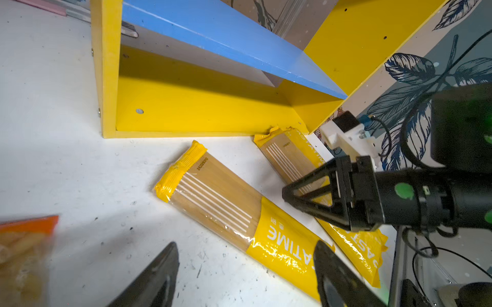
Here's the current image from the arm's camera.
**What is the distance that the fingertips are from the yellow spaghetti pack at pixel column 198, row 186? Report lengths in inches.**
From the fingertips, the distance to the yellow spaghetti pack at pixel column 198, row 186 comes to 5.0 inches.

